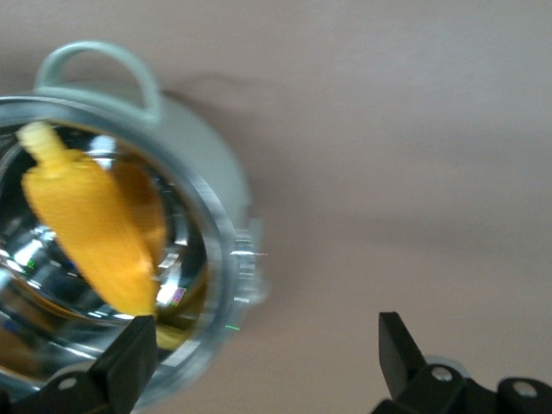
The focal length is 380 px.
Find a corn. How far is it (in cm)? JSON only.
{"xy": [72, 196], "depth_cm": 26.5}
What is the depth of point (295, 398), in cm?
44.8
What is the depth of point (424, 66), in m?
0.35
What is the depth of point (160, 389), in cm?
29.9
